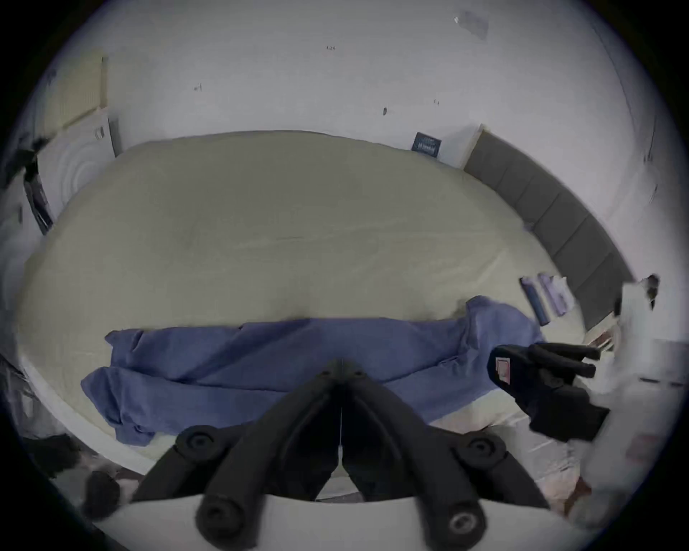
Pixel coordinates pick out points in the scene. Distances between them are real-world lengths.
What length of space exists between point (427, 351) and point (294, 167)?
21.03 inches

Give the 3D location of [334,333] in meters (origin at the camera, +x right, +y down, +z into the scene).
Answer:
(-0.013, 0.067, 0.233)

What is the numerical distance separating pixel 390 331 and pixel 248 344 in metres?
0.171

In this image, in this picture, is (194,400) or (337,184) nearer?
(194,400)

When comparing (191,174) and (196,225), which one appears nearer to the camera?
(196,225)

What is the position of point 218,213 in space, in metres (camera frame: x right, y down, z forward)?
(-0.239, -0.118, 0.326)

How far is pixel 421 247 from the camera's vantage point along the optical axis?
0.387 meters

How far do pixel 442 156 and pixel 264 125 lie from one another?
104.4 cm

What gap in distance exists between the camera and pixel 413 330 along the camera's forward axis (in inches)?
9.90

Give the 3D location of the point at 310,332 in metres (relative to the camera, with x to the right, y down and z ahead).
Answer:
(-0.040, 0.065, 0.227)

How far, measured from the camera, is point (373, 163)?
2.110 feet

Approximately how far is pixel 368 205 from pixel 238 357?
38.8 cm

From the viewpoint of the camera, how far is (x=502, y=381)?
12.7 cm

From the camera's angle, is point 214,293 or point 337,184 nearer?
point 214,293

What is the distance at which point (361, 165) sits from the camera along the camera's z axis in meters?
0.605

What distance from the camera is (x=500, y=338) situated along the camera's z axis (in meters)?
0.236

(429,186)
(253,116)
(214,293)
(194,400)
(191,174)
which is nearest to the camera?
(194,400)

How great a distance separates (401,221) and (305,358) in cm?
34.5

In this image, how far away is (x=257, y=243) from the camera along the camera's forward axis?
30.2cm

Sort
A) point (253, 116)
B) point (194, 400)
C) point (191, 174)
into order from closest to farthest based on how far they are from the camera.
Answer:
1. point (194, 400)
2. point (191, 174)
3. point (253, 116)

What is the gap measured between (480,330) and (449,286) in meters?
0.115

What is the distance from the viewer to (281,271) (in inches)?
11.01

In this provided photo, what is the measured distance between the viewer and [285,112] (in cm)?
76.1
